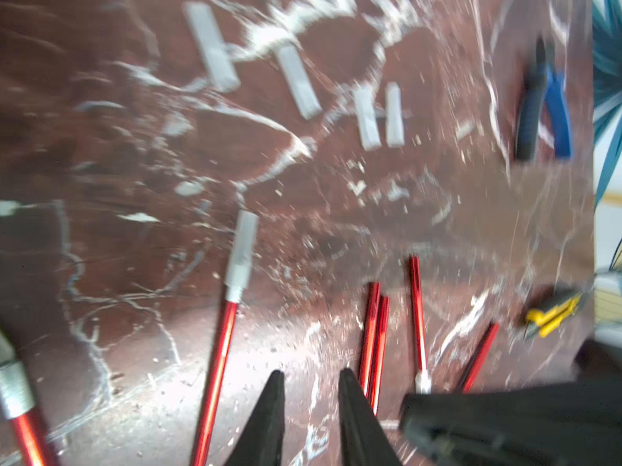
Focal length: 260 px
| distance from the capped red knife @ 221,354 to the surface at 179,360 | 0.022 meters |
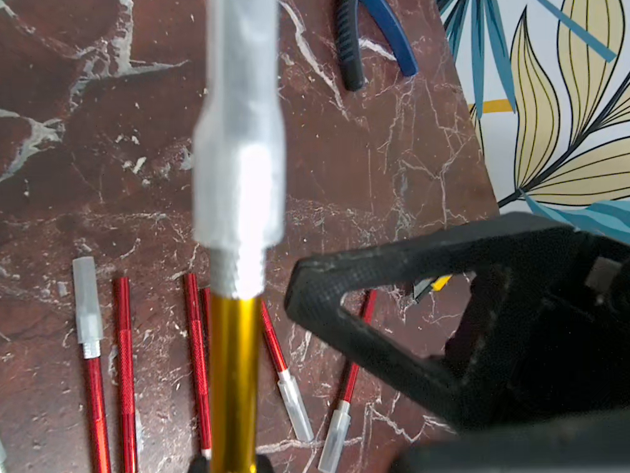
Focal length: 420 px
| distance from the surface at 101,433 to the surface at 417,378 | 0.155 meters |
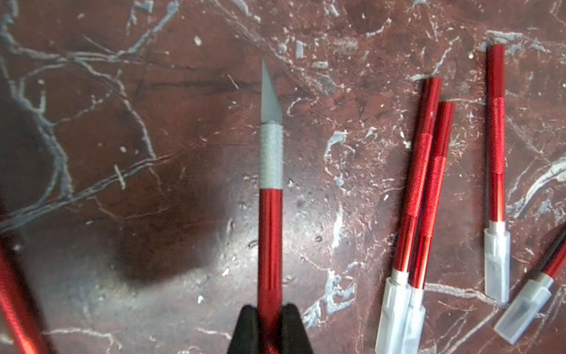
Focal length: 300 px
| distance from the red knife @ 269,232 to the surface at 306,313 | 0.082 meters |
